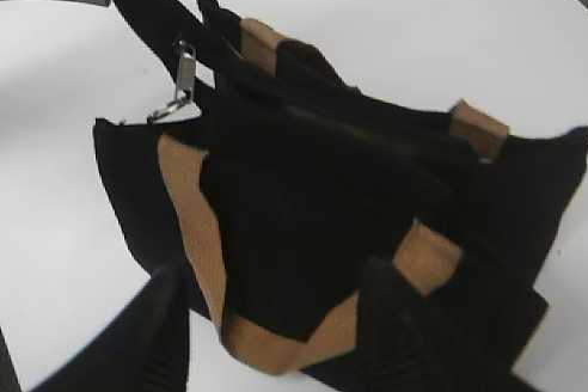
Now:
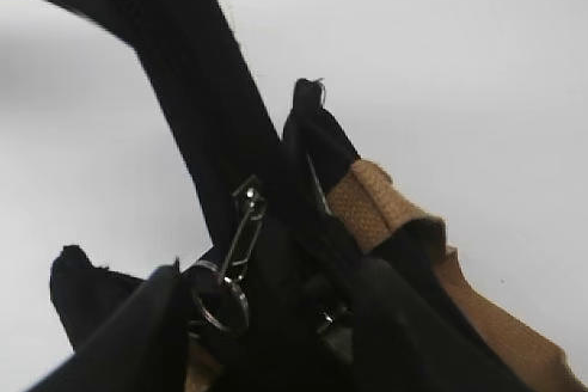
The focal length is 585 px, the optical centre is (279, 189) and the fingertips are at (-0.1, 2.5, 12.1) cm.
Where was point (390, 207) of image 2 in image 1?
[268, 38]
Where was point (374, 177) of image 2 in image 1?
[254, 25]
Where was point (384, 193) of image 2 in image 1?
[262, 31]
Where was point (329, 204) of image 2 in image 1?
[242, 55]
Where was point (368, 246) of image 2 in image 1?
[273, 70]
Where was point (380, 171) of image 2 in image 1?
[258, 22]
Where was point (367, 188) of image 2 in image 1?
[252, 33]
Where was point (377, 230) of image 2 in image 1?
[269, 57]
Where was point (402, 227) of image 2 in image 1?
[278, 47]
